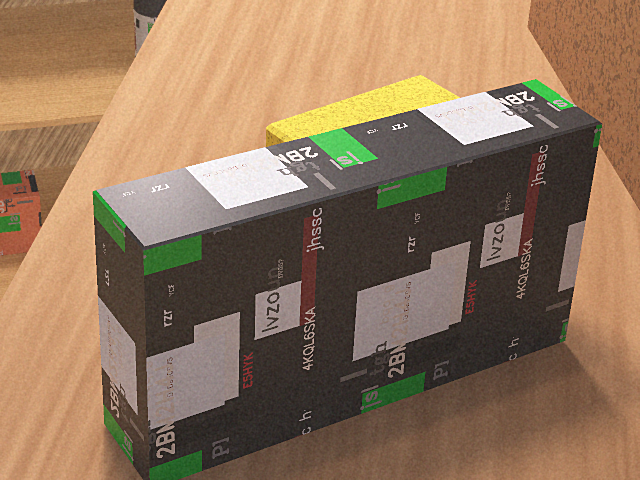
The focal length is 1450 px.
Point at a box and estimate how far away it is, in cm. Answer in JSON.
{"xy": [336, 273], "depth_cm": 45.8}
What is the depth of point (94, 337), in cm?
53.0
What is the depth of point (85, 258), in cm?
57.3
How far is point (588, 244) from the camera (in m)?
0.597
